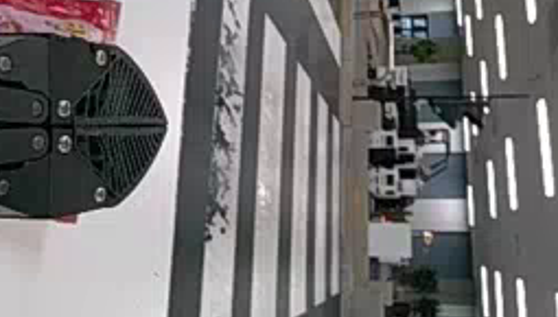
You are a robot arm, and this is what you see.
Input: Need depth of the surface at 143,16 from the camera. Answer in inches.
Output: ~21.4 inches.
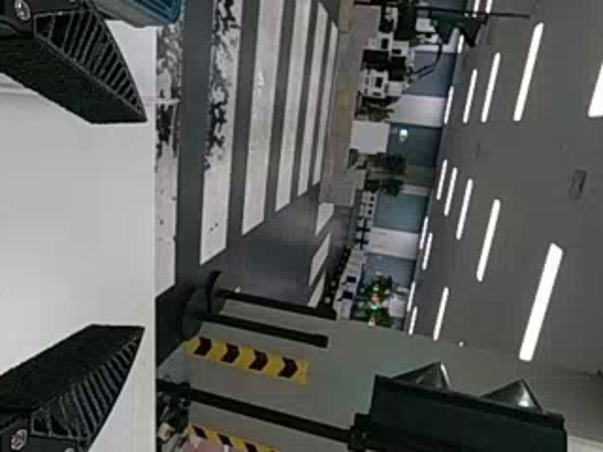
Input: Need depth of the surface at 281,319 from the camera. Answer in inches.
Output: ~122.6 inches.
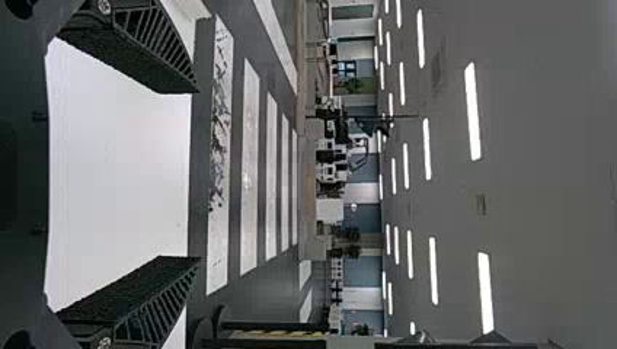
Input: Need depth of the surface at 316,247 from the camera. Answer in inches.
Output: ~264.9 inches.
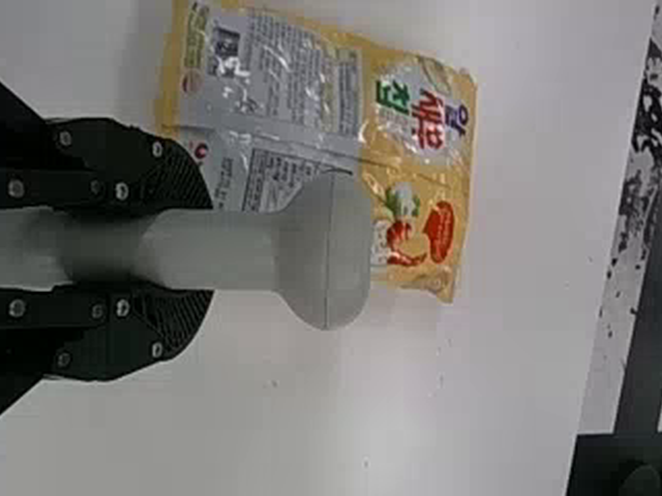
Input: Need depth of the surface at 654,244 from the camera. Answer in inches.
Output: ~69.6 inches.
